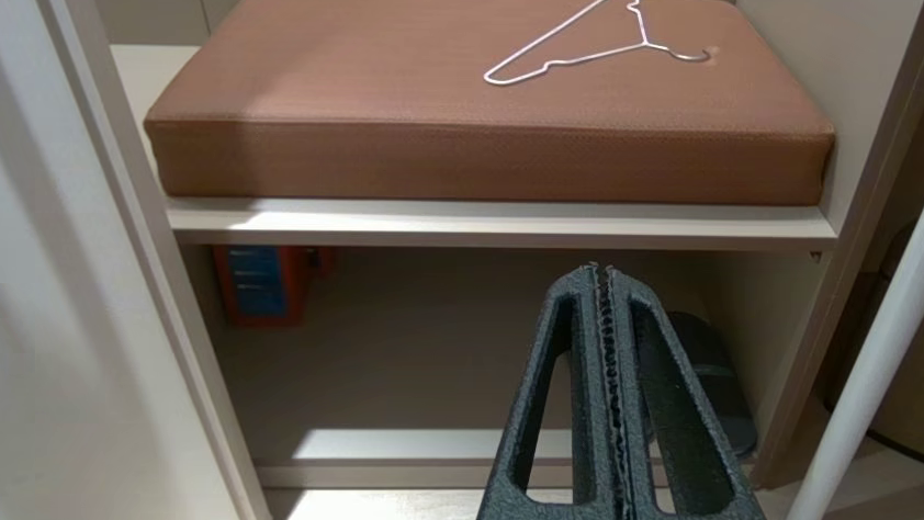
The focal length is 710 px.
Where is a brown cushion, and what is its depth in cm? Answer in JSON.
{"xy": [329, 103], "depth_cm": 69.2}
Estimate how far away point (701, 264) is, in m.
1.19
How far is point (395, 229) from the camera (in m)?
0.70
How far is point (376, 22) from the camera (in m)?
0.86
